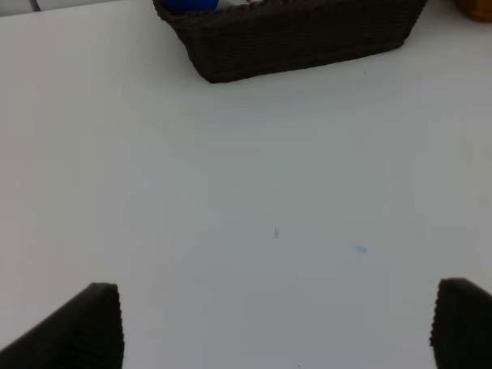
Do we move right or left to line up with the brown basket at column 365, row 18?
right
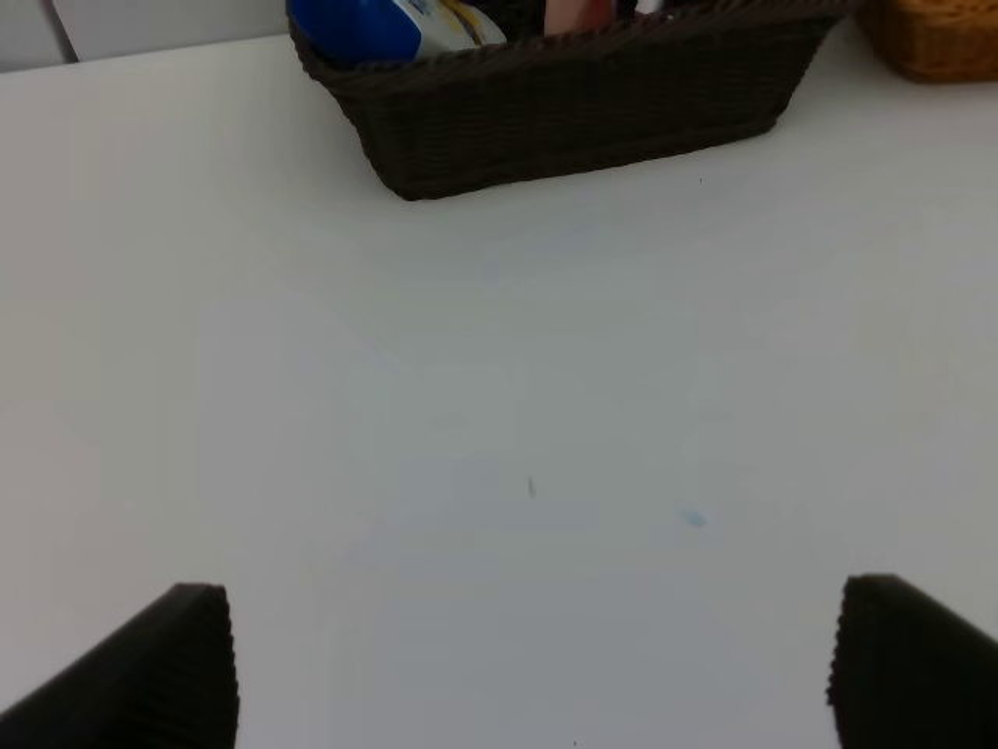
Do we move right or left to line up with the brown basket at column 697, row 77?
right
